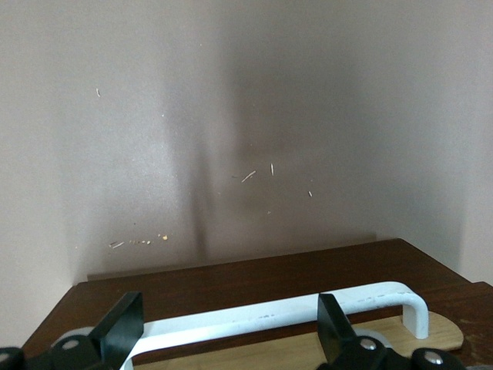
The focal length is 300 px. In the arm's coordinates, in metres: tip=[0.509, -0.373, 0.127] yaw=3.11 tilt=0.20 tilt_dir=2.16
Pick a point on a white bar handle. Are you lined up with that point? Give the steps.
White bar handle: pixel (269, 314)
Spot straight below the gripper: (221, 217)
Gap right in the image ≈ 0.021 m
Gap up in the image ≈ -0.008 m
Image right, in the arm's axes = (cos(yaw), sin(yaw)) = (cos(3.11), sin(3.11)) = (-1.000, 0.032)
Image up, in the arm's axes = (-sin(yaw), cos(yaw)) = (-0.032, -1.000)
Move = gap right × image right + gap up × image up = 0.021 × (-1.000, 0.032) + (-0.008) × (-0.032, -1.000) = (-0.021, 0.009) m
Target = tip + move = (0.509, -0.373) + (-0.021, 0.009) = (0.488, -0.364) m
Length of the move = √((-0.021)² + 0.009²) = 0.023 m
Lined up (within 0.02 m)? 0.023 ≥ 0.02, so no
